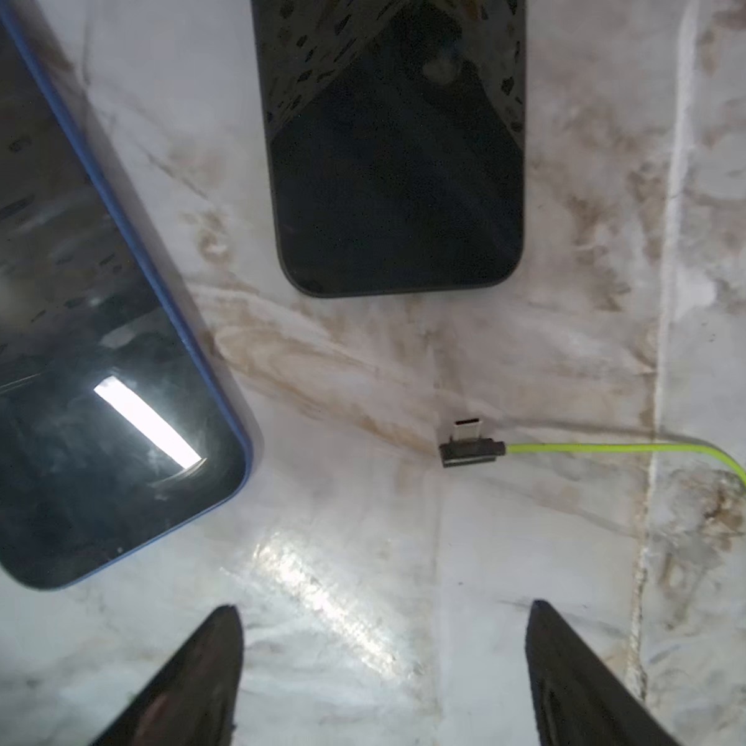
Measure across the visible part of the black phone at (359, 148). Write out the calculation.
Real size ≈ 7.0 cm
Edges: (268, 148), (522, 148)
Size in the image = 522 - 268 = 254 px
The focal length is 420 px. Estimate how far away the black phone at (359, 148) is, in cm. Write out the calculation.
Distance from the camera = focal length * real size / size in the image = 420 * 7.0 / 254 = 11.6 cm
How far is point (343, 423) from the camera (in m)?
0.13
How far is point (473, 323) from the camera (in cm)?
13.1
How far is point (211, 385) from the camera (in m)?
0.11
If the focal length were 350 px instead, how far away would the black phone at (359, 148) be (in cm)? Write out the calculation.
Distance from the camera = focal length * real size / size in the image = 350 * 7.0 / 254 = 9.6 cm
